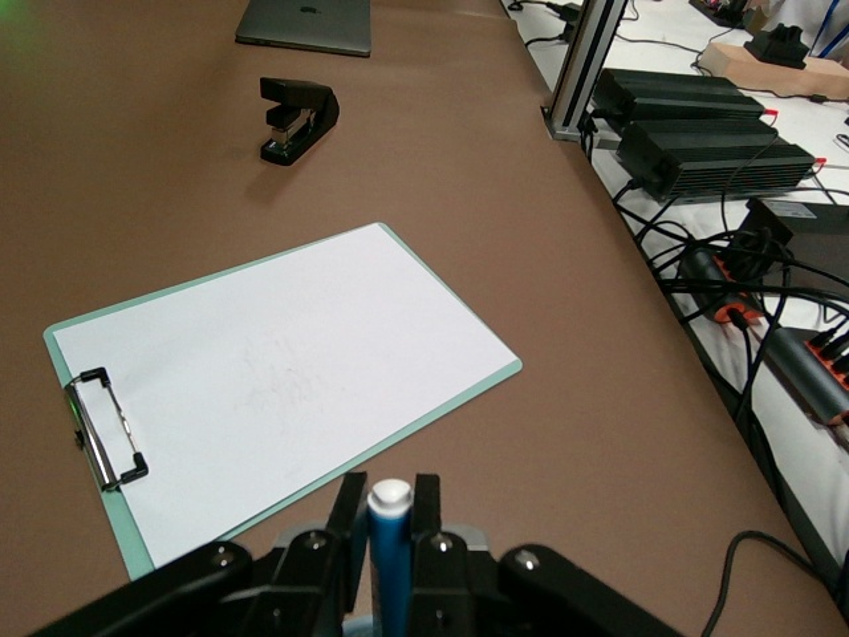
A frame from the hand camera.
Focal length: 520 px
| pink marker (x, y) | no pink marker visible |
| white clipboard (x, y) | (x=280, y=378) |
